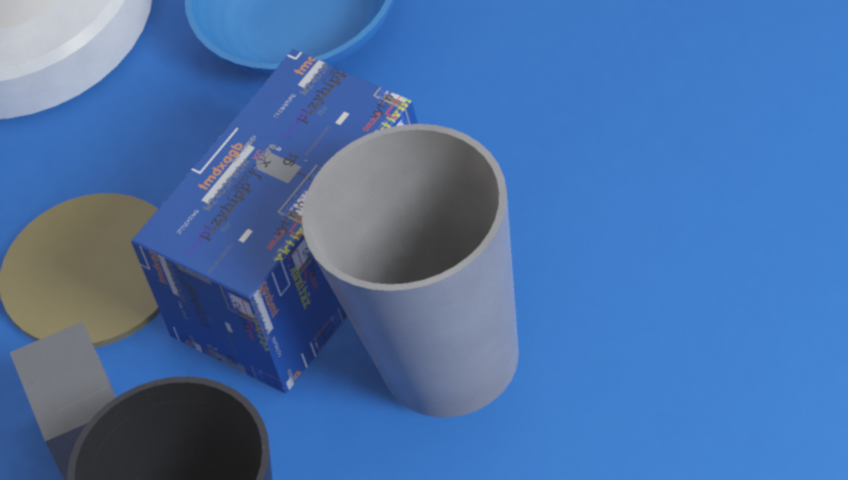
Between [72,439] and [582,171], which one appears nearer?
[72,439]

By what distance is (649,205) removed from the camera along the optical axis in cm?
148.4

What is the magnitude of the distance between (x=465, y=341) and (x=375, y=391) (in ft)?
0.261

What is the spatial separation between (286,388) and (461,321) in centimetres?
11.8

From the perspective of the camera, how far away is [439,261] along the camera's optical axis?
144.6 centimetres

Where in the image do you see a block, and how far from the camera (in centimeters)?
(63, 387), 142.1 centimeters

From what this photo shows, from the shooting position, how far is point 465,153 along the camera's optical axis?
1.385 m

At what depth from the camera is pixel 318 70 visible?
4.820ft

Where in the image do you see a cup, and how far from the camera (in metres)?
[415,233], 1.433 metres

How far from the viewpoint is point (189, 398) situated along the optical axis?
1382 mm

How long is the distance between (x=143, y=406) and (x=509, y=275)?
0.162 meters

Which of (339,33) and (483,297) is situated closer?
(483,297)

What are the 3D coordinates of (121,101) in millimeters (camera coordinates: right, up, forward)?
(-143, 66, 1577)

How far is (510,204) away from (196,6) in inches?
7.46

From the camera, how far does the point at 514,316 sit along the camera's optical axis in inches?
55.86

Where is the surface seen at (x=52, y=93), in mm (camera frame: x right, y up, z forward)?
(-175, 69, 1571)

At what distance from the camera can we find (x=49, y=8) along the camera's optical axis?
157.3 cm

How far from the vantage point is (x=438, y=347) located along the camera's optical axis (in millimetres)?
1382
